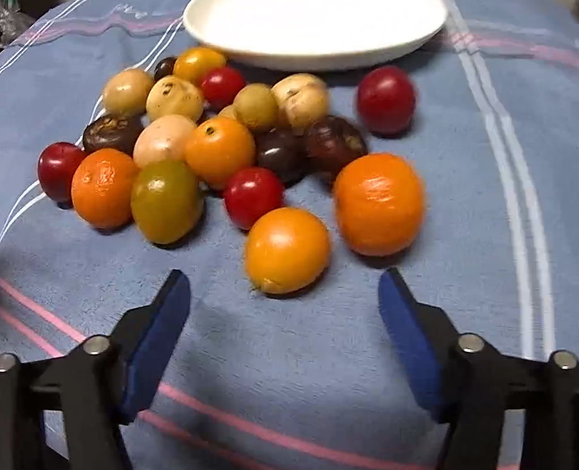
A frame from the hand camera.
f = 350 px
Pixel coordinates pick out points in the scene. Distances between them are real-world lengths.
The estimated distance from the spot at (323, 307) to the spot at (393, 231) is 0.044 m.
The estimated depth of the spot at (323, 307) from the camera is 0.151 m.
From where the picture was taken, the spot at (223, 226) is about 0.178 m away.
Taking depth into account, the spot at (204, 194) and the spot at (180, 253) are 0.038 m apart.
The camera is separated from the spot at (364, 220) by 0.141 m.
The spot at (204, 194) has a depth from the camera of 0.189 m.
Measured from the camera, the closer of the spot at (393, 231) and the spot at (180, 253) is the spot at (393, 231).
